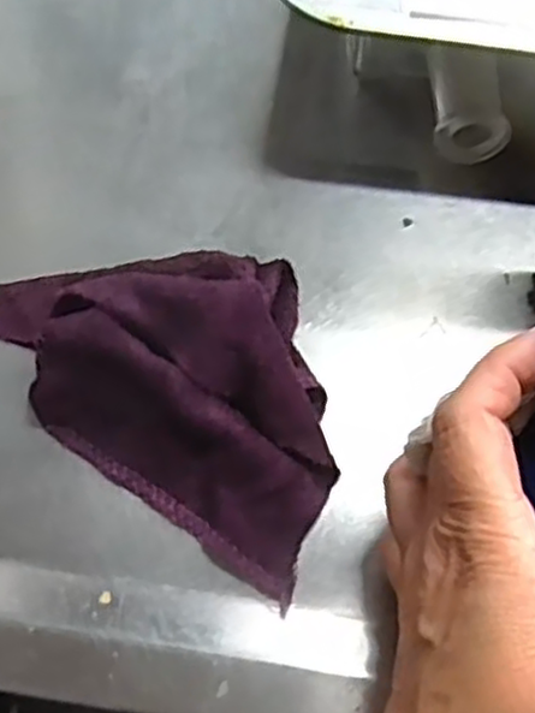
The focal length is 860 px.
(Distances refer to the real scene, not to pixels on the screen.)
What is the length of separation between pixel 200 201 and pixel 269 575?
164 mm

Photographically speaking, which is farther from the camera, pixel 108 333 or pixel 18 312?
pixel 18 312

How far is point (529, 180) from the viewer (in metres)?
0.390

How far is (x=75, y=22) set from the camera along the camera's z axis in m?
0.434

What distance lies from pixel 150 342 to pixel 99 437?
40mm

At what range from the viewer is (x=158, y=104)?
1.298ft

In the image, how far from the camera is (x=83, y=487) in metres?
0.324

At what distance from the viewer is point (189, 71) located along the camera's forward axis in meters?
0.406

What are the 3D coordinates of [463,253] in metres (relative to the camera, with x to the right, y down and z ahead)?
(0.084, -0.044, 0.369)

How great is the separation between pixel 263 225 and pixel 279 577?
0.149 meters

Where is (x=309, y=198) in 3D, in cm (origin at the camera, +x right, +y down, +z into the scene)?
(1.8, -6.7, 37.5)

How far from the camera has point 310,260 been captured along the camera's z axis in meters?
0.362

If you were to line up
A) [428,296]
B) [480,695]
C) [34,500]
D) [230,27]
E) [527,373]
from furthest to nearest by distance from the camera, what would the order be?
[230,27]
[428,296]
[34,500]
[527,373]
[480,695]

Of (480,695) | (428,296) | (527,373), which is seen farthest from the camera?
(428,296)

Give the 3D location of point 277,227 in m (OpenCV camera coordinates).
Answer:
(0.004, -0.054, 0.369)

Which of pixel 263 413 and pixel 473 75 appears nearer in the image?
pixel 263 413

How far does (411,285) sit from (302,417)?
85mm

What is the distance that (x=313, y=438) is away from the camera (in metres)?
0.315

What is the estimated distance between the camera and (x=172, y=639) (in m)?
0.294

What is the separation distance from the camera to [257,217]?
0.371m

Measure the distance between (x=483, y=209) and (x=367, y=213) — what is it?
0.051m

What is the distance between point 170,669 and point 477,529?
130 mm

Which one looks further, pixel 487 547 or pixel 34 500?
pixel 34 500
